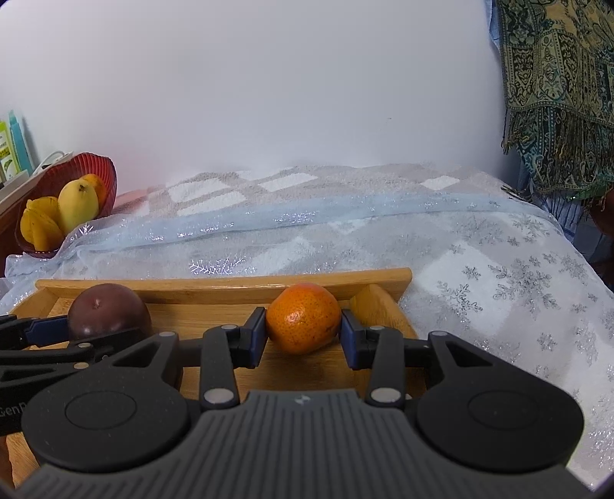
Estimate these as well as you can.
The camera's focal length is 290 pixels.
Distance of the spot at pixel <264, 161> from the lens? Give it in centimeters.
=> 52.1 cm
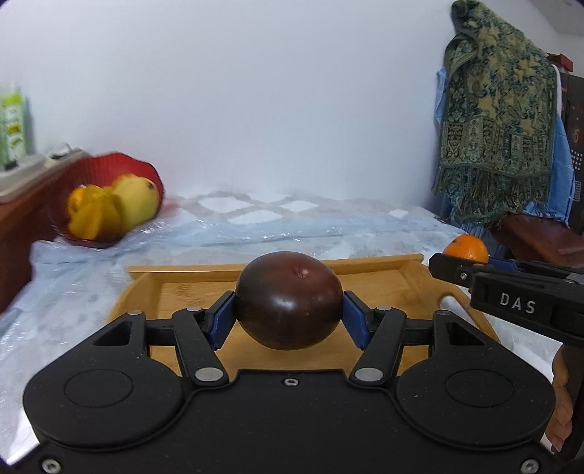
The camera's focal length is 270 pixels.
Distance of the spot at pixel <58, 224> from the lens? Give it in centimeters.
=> 30.5 cm
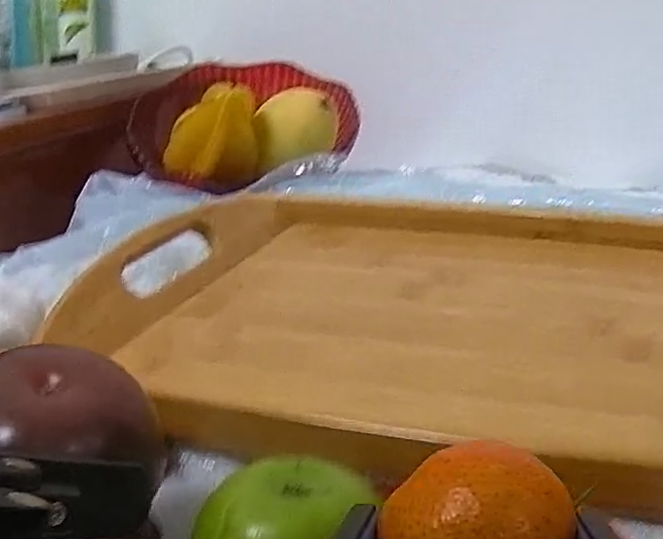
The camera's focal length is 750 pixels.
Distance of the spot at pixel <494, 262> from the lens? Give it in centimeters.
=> 41.6 cm
